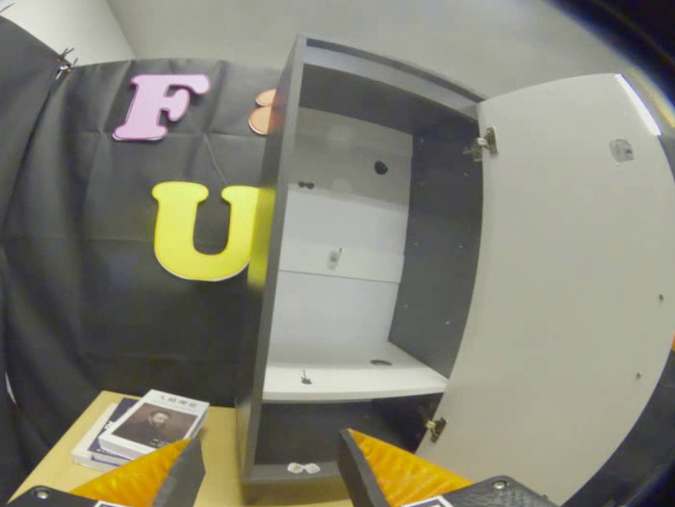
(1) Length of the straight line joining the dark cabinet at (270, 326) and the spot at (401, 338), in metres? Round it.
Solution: Between the dark cabinet at (270, 326) and the spot at (401, 338), the distance is 0.46m.
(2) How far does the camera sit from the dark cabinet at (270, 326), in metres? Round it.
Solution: The dark cabinet at (270, 326) appears at a camera distance of 0.40m.
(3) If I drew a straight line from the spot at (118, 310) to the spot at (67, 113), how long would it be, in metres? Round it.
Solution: The distance of the spot at (118, 310) from the spot at (67, 113) is about 0.85m.
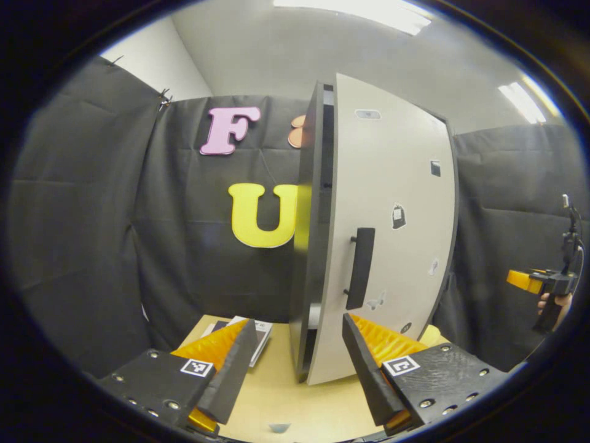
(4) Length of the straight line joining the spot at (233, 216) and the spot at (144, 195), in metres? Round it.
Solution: Between the spot at (233, 216) and the spot at (144, 195), the distance is 0.39m.
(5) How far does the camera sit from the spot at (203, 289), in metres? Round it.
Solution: The spot at (203, 289) appears at a camera distance of 0.64m.
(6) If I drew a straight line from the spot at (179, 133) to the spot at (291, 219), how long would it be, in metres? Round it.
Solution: The distance of the spot at (179, 133) from the spot at (291, 219) is about 0.59m.
